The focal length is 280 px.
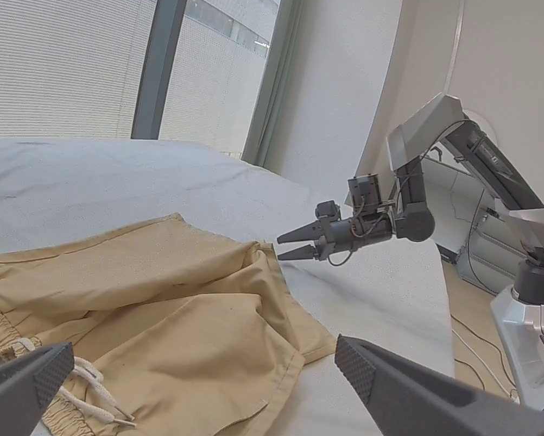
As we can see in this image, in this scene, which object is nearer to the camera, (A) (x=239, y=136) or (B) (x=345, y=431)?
(B) (x=345, y=431)

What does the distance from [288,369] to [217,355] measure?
84mm

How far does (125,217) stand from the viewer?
525 mm

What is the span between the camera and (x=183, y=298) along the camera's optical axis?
332 mm

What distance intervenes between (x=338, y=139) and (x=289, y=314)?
1.84 metres

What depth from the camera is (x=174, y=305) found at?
1.047 ft

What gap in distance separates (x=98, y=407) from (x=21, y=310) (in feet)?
0.38

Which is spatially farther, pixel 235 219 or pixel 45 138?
pixel 45 138

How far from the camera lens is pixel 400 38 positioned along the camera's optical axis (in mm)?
1894

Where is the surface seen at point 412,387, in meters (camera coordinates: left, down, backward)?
(-0.038, 0.043, -0.066)

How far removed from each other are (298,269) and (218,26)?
1.65m

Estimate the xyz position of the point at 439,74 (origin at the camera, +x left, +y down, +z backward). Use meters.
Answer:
(-1.552, -1.216, -2.237)

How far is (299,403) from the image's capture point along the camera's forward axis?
294mm

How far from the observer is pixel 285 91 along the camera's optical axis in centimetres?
207.6

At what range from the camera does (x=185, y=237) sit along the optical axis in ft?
1.72

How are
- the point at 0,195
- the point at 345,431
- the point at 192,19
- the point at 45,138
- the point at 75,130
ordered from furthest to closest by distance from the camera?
the point at 192,19 → the point at 75,130 → the point at 45,138 → the point at 0,195 → the point at 345,431

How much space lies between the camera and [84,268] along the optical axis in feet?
1.06

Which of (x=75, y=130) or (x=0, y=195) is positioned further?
(x=75, y=130)

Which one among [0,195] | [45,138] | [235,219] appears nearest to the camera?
[0,195]

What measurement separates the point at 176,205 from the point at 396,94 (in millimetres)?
2381

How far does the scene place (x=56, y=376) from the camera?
2.63 inches

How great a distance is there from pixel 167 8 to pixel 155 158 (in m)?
0.86

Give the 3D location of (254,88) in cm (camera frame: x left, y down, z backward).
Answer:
(10.7, -100.9, -209.2)
